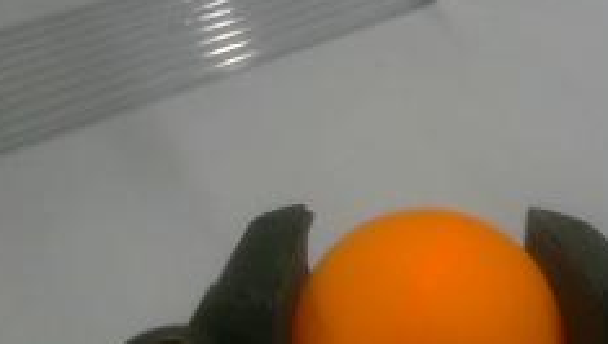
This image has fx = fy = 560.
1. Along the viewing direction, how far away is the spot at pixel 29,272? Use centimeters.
19.1 centimeters
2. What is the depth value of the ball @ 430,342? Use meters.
0.066 meters
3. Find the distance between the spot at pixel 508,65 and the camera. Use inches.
9.8 inches
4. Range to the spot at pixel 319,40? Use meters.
0.270 meters
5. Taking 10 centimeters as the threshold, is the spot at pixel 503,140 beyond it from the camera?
Yes
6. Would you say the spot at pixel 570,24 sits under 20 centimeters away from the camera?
No
